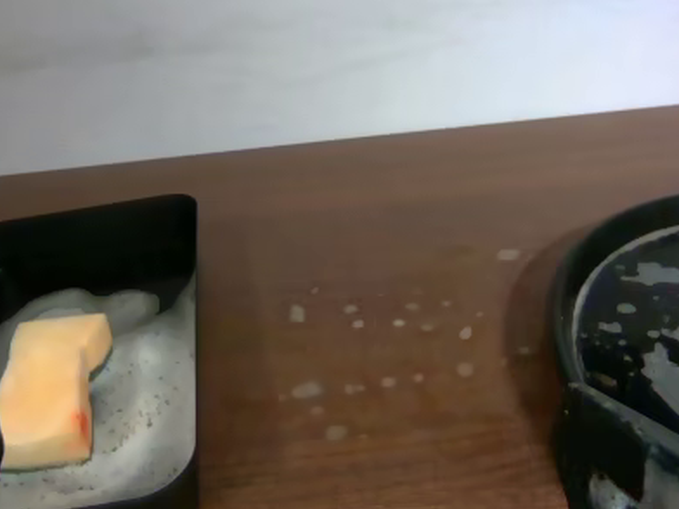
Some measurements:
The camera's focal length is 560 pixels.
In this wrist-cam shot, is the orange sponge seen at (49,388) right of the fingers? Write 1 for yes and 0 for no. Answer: 0
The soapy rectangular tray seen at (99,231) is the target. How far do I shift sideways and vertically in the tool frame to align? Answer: 14.4 cm left / 13.3 cm down
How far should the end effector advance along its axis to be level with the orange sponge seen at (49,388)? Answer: 15.2 cm
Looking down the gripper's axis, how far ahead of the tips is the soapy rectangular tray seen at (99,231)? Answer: 32.6 cm
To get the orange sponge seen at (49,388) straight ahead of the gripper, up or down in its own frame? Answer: down
